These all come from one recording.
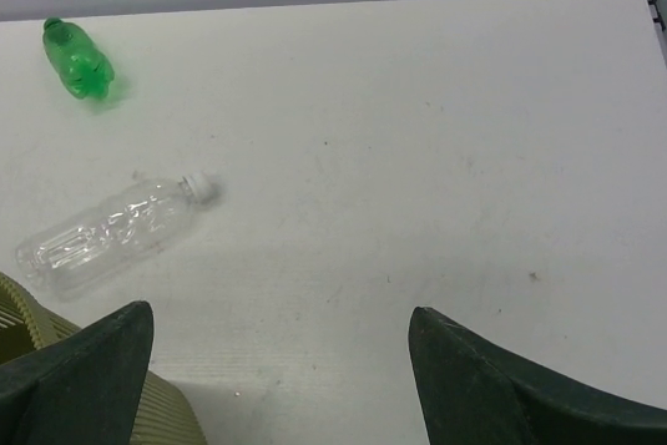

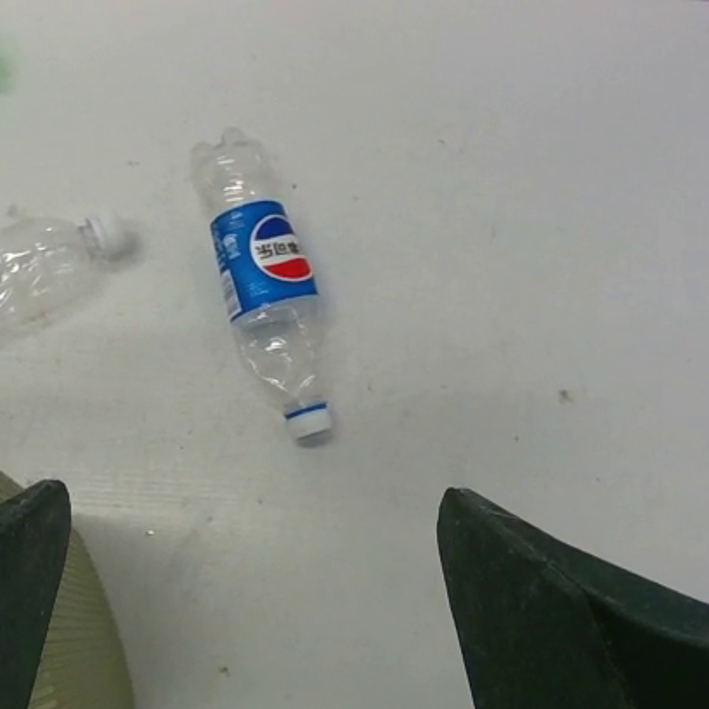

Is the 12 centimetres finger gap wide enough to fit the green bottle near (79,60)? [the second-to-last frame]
Yes
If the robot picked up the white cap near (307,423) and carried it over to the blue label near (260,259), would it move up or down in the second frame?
up
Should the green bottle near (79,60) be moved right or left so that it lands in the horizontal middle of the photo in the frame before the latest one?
right
